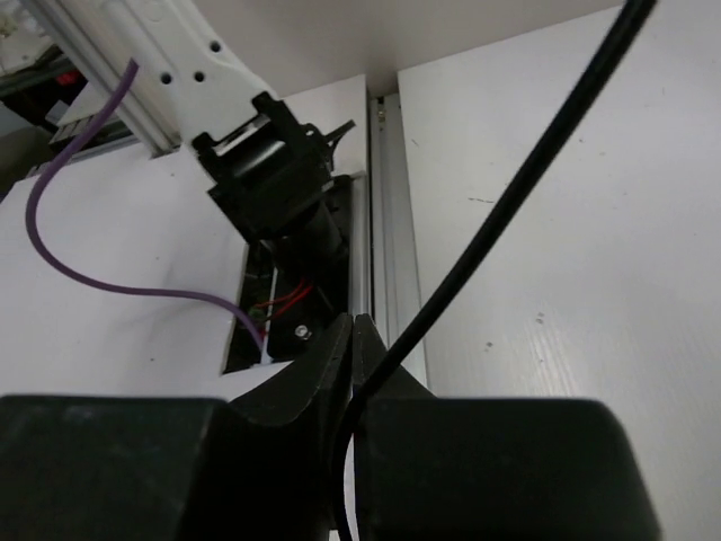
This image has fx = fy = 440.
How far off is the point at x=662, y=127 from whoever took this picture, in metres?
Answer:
Its depth is about 0.377m.
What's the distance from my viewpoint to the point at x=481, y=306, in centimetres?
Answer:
About 32.9cm.
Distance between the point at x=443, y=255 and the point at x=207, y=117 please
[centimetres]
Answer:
The distance is about 20.4cm.
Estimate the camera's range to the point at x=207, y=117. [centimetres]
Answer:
27.4cm or so.
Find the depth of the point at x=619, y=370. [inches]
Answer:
Depth: 10.7in.
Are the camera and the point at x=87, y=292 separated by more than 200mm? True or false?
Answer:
True
